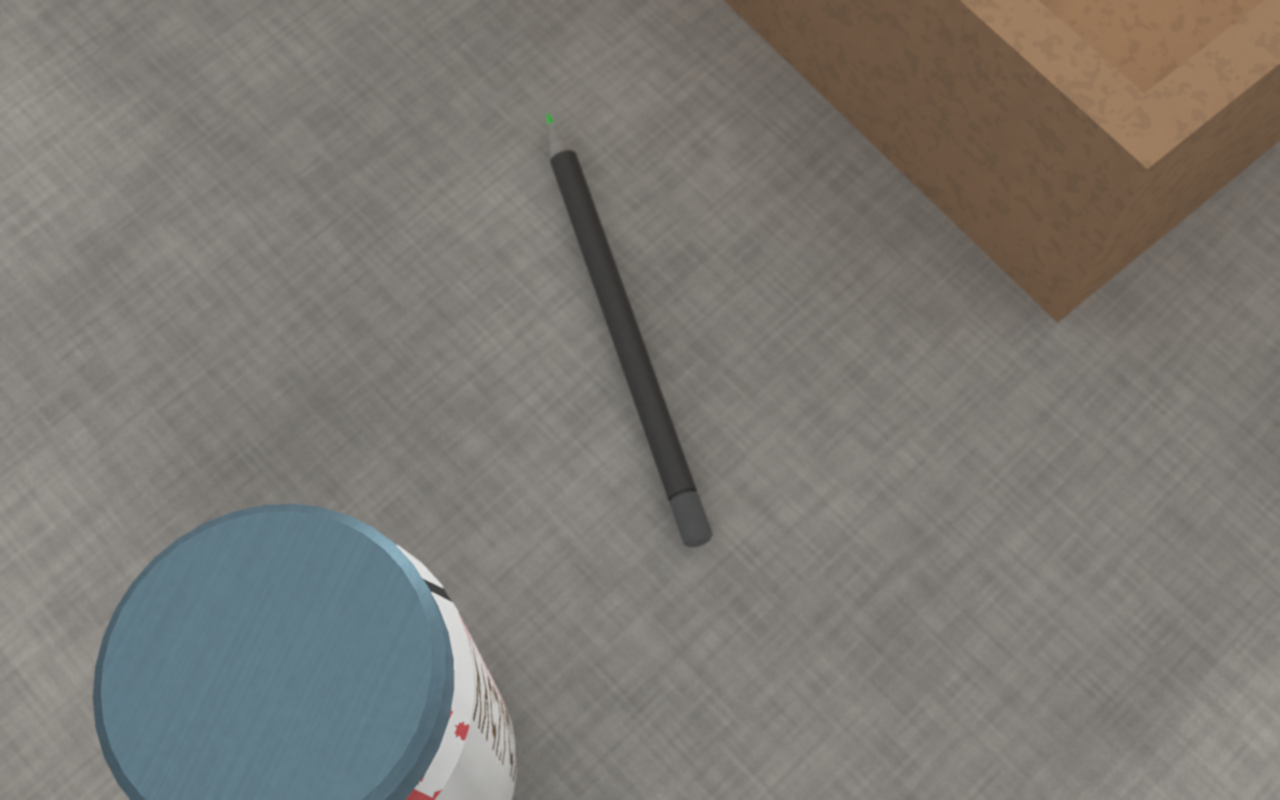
* **the pen at (x=629, y=343) depth from viewpoint:** 0.367 meters
* **3D dist the pen at (x=629, y=343) to the jar at (x=296, y=671):** 0.154 meters
* **camera proximity the point at (x=401, y=588) vs the point at (x=979, y=135):** the point at (x=401, y=588)
* **the jar at (x=296, y=671) camera range:** 0.234 meters
